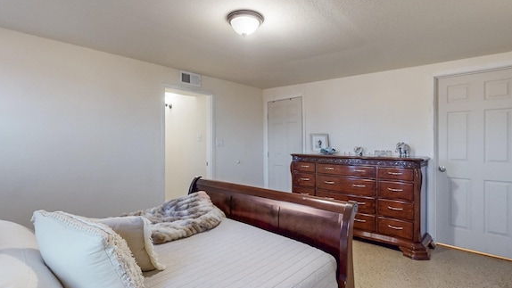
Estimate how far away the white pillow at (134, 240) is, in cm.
128.6
